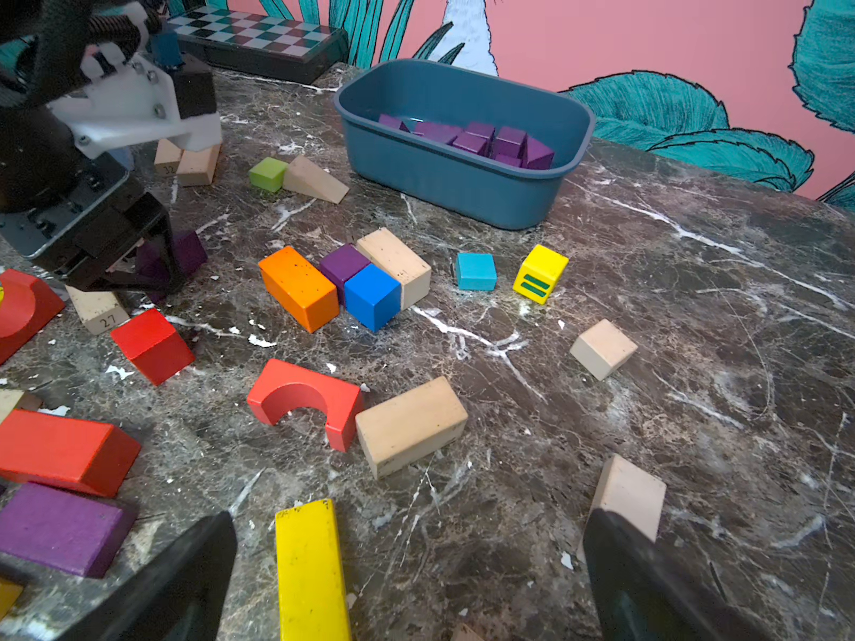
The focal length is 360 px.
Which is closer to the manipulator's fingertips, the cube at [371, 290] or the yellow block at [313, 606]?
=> The yellow block — that one's closer.
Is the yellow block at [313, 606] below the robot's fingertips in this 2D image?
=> Yes.
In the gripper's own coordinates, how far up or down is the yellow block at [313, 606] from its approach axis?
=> The gripper should go 9.2 cm down.
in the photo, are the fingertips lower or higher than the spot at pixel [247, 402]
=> In the photo, the fingertips appear lower than the spot at pixel [247, 402].
